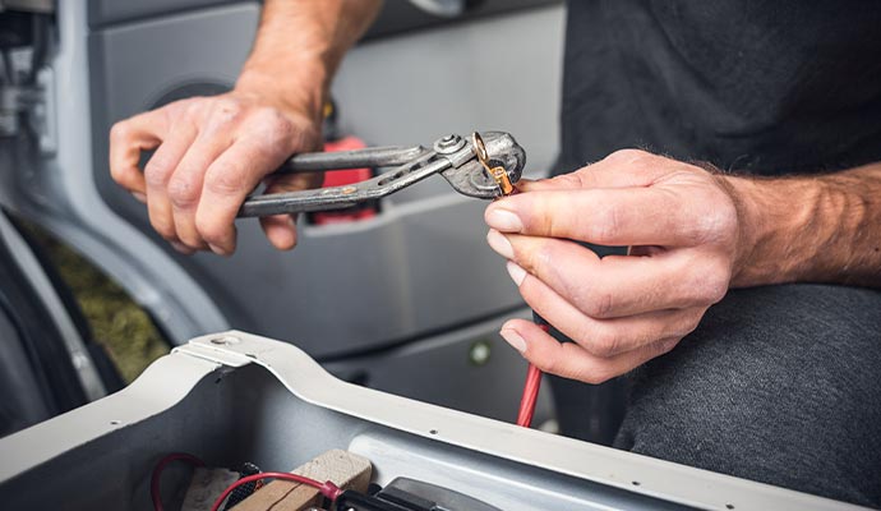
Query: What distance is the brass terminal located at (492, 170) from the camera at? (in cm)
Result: 57.9 centimeters from the camera.
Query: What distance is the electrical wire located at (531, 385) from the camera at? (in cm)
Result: 60.4 centimeters from the camera.
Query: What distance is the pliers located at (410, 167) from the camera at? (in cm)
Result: 61.2 centimeters from the camera.
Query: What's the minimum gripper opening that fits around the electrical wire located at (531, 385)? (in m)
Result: About 0.008 meters, judging by the image.
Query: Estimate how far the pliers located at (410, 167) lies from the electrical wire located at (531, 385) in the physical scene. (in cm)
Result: 12.5 centimeters
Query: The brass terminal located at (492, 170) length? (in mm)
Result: Best guess, 34 millimeters.
